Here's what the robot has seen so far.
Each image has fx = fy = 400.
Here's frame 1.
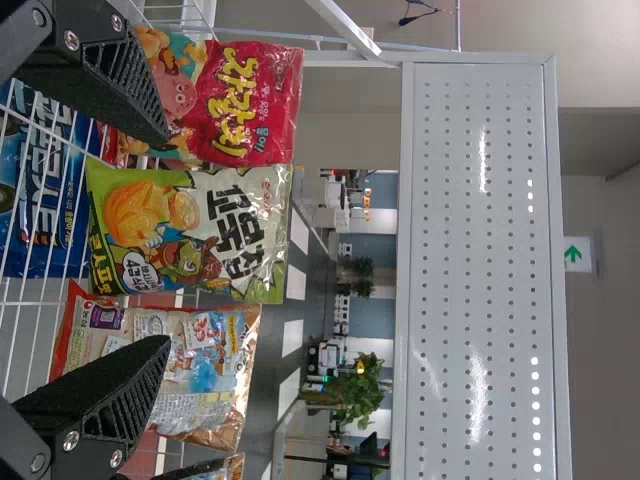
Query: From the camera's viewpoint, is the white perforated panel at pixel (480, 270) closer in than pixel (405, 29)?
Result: yep
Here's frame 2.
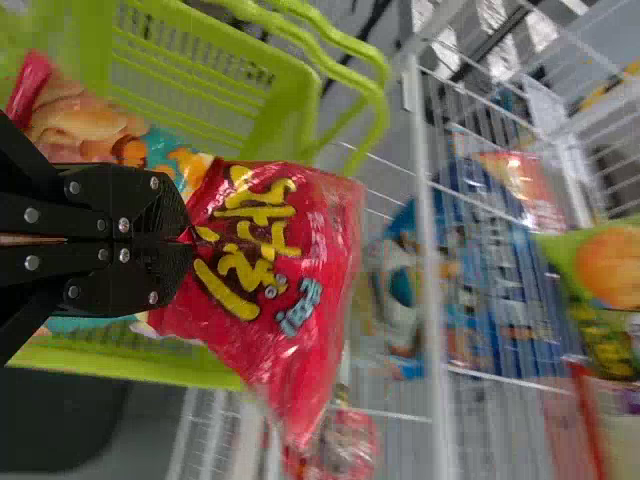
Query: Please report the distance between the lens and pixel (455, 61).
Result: 2602 mm
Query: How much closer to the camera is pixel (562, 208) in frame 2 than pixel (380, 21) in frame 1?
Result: 1352 mm
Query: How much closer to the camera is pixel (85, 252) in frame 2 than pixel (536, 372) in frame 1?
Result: 324 mm
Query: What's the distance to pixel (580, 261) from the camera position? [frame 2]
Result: 354 mm
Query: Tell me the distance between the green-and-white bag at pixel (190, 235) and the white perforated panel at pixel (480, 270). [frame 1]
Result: 329 mm
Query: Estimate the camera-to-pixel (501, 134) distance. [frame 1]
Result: 475 mm
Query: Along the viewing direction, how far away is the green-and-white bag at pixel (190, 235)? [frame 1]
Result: 428 mm
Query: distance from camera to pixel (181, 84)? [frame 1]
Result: 438 mm
